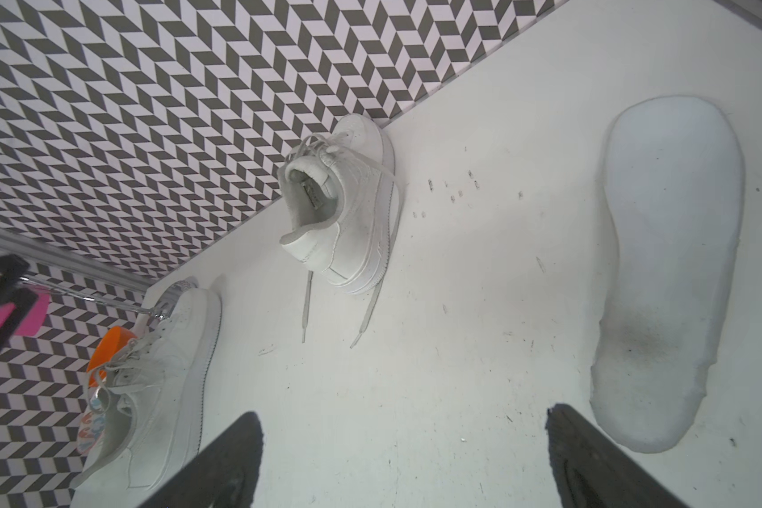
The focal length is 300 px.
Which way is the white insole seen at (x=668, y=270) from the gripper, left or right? right
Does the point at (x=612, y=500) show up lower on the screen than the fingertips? yes
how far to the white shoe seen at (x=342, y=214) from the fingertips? around 9.3 inches
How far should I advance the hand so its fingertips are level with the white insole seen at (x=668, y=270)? around 5.0 inches
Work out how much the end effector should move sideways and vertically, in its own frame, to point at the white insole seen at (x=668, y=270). right 7.9 inches and down 0.8 inches
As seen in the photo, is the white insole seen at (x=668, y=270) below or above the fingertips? above
